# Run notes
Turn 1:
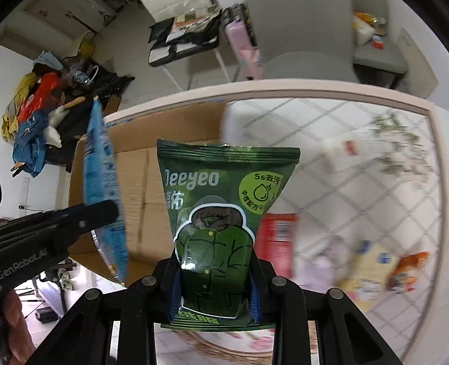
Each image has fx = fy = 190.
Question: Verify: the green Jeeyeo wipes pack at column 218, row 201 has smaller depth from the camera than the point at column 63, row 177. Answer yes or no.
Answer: Yes

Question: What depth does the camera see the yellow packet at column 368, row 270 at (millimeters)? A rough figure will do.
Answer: 192

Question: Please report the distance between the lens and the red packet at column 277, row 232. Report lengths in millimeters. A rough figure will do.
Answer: 269

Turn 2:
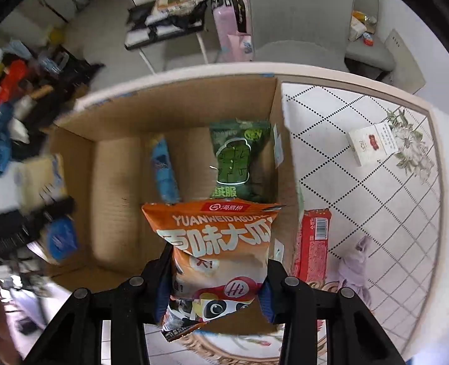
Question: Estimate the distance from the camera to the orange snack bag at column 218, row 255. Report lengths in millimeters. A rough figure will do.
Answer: 84

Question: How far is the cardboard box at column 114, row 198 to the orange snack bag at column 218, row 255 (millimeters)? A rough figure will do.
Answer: 280

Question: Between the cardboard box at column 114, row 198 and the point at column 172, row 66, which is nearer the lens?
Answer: cardboard box at column 114, row 198

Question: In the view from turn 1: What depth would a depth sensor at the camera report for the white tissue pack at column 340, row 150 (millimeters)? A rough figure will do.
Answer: 273

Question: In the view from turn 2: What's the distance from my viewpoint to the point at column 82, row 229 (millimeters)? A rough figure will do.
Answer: 275

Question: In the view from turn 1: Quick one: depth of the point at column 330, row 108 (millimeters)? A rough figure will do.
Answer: 293

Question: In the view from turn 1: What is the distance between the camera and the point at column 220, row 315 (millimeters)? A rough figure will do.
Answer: 80

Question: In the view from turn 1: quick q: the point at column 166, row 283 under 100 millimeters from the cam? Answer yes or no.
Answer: Yes

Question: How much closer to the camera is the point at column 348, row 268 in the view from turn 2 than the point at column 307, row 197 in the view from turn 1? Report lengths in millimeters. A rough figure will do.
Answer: 72

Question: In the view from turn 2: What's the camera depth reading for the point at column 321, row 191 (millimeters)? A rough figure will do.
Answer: 261

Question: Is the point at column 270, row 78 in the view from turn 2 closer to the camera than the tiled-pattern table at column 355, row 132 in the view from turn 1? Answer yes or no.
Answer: Yes

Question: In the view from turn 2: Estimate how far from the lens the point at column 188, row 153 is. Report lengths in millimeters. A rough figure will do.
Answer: 285

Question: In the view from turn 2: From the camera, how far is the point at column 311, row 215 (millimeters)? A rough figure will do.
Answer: 245

